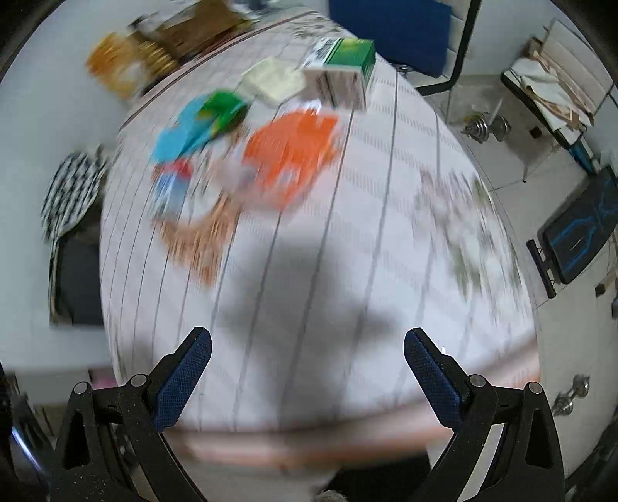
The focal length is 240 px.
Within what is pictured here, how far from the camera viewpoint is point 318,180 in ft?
0.87

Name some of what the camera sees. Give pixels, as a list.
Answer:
- blue chair (390, 27)

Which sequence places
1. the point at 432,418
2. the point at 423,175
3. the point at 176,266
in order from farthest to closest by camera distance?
the point at 176,266
the point at 423,175
the point at 432,418

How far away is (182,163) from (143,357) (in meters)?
0.33

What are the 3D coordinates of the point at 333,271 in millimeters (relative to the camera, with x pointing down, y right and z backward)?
(9, 27, -243)

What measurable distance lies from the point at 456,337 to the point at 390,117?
273 mm

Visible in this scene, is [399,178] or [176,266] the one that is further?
[176,266]

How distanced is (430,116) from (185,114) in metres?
0.39

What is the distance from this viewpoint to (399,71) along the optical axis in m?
0.60

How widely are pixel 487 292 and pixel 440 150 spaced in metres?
0.17

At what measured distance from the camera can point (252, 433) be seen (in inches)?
9.29

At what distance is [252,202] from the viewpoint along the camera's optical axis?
279mm

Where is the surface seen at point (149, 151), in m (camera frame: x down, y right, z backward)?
(-0.237, -0.336, -0.385)

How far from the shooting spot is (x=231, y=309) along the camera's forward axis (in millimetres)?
268

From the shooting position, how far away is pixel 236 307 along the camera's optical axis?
266 mm

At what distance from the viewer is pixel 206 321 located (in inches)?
10.83

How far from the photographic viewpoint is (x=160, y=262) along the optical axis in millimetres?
314

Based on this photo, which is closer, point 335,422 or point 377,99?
point 335,422
